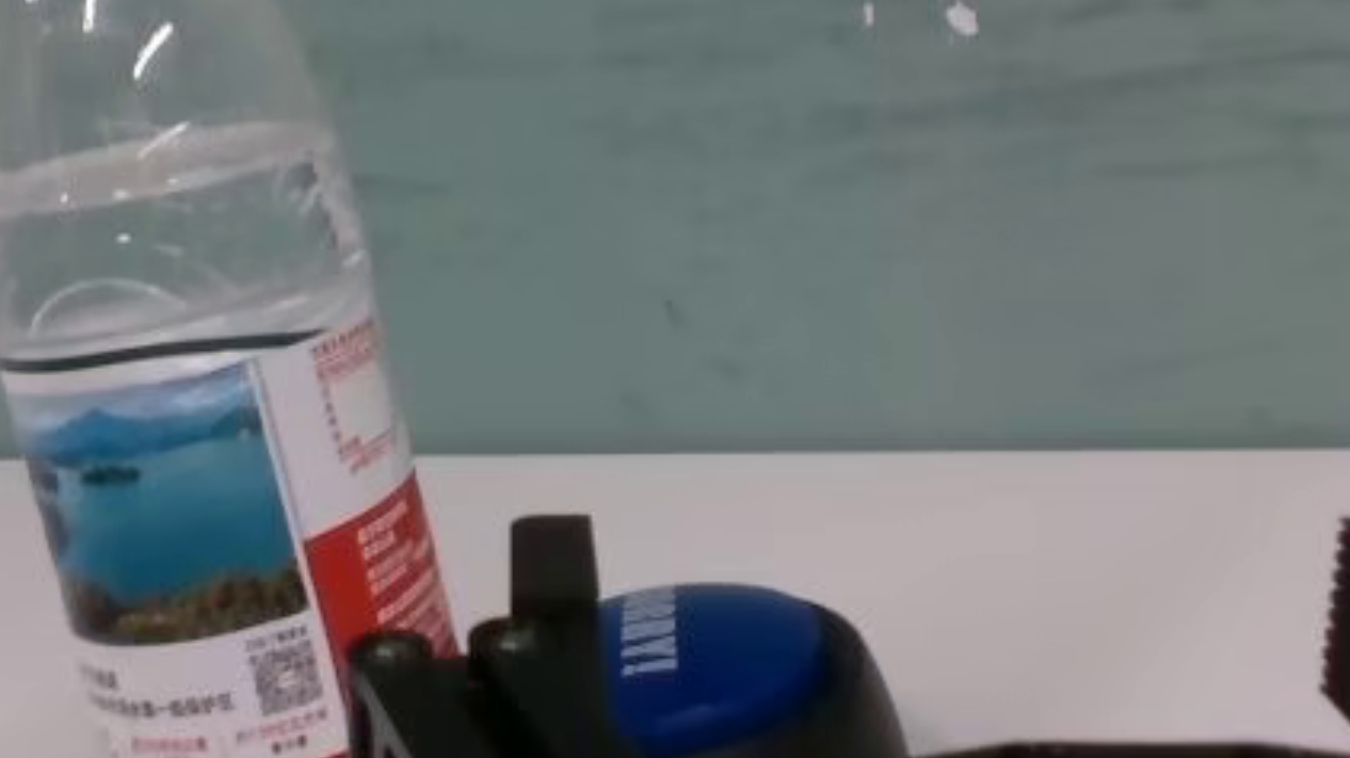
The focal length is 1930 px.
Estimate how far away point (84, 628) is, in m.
0.311
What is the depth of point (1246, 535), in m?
0.462
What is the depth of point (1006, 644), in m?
0.431
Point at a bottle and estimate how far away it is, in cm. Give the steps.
Pixel: (164, 251)
Edges: (9, 400), (372, 309)
Span in the image = √((372 - 9)² + (400 - 309)²) = 374 px
Actual span ≈ 5.9 cm
Depth = focal length · actual span / span in the image = 1930 · 5.9 / 374 = 30.4 cm
